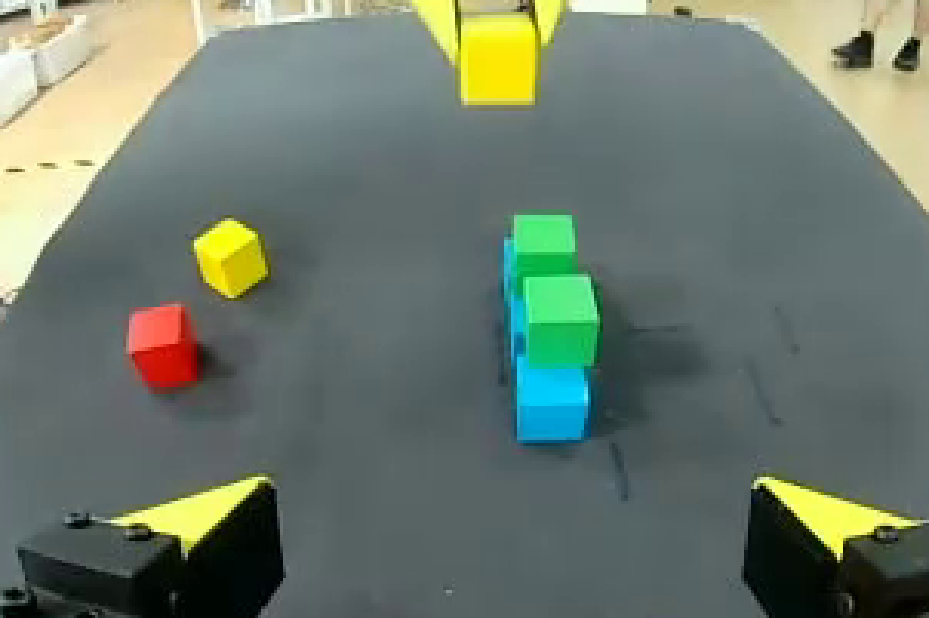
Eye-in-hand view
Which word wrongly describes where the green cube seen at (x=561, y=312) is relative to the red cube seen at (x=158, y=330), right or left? Left.
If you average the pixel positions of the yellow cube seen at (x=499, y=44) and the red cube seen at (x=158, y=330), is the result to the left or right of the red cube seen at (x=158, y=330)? Right.
